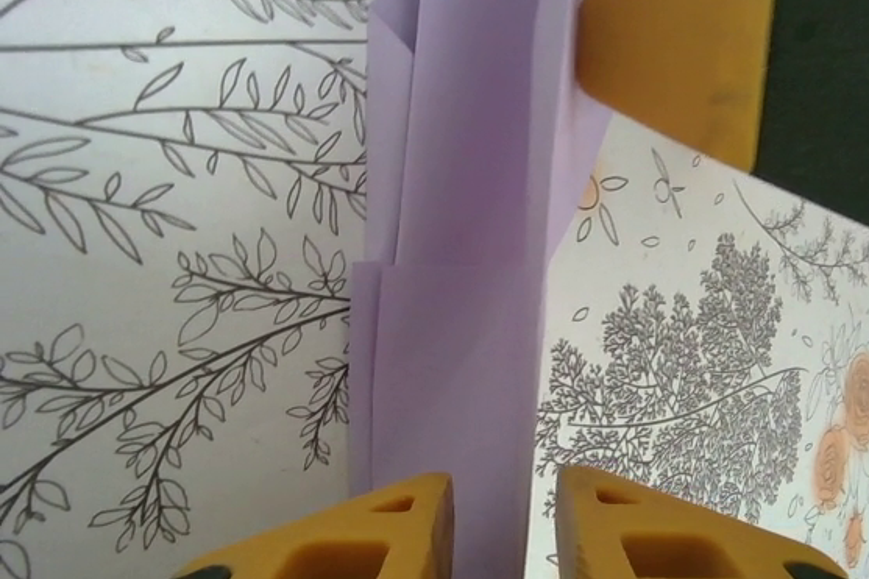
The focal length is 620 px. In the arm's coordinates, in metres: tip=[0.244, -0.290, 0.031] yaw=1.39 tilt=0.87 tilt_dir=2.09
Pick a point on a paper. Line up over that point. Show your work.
Paper: at (757, 356)
Spot straight below the gripper: (483, 492)
Error right in the picture ≈ 0.129 m
Error up in the picture ≈ 0.012 m
Picture right, in the arm's axes = (cos(yaw), sin(yaw)) = (cos(1.39), sin(1.39)) = (0.180, 0.984)
Picture up, in the arm's axes = (-sin(yaw), cos(yaw)) = (-0.984, 0.180)
Move = error right * picture right + error up * picture up = 0.129 * (0.180, 0.984) + 0.012 * (-0.984, 0.180) = (0.011, 0.129) m
Goal = tip + move = (0.244, -0.290) + (0.011, 0.129) = (0.255, -0.161) m
Distance to move = sqrt(0.011^2 + 0.129^2) = 0.129 m
Lined up before the move (within 0.02 m)? 0.129 >= 0.02, so no
